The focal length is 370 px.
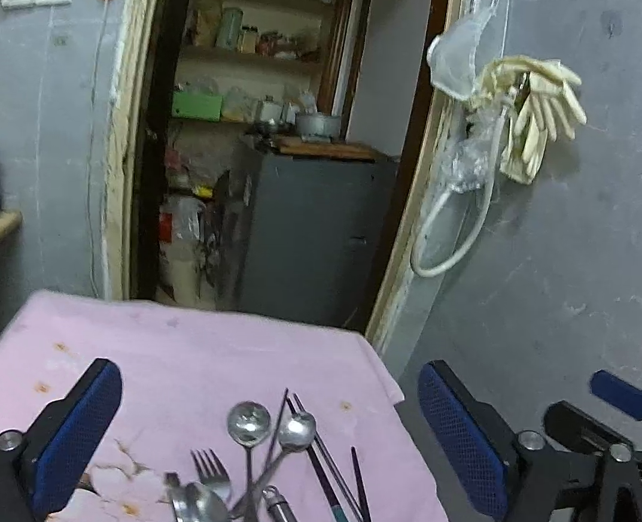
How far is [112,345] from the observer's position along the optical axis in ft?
1.194

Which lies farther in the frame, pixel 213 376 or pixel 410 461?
pixel 213 376

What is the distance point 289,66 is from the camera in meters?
1.832

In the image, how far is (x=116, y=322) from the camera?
0.396m

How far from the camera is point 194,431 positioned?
31.1 centimetres

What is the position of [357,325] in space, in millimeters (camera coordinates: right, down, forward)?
(116, 199, 1138)

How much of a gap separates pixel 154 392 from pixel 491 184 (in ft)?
2.349

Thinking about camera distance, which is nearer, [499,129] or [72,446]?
[72,446]

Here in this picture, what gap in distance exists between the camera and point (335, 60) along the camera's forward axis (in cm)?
173.7

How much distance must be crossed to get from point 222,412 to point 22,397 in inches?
8.30

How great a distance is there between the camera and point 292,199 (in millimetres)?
1148

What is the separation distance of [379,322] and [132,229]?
69.9 centimetres

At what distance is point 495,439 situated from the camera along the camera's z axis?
0.238 ft

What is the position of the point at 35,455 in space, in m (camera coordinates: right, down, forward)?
(-0.060, 0.043, 0.053)

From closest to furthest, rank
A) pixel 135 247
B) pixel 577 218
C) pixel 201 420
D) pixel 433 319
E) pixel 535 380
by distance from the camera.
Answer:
pixel 201 420, pixel 577 218, pixel 535 380, pixel 135 247, pixel 433 319

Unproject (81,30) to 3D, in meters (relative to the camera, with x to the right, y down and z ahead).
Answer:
(-0.442, -0.451, 0.495)

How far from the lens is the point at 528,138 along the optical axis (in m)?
0.600

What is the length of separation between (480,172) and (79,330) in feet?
2.458

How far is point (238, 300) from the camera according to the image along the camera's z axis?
128.1cm

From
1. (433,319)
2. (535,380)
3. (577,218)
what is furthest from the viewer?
(433,319)

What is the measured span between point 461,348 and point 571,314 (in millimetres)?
338

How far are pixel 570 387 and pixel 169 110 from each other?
1.757 m

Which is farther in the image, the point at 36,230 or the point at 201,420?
the point at 36,230
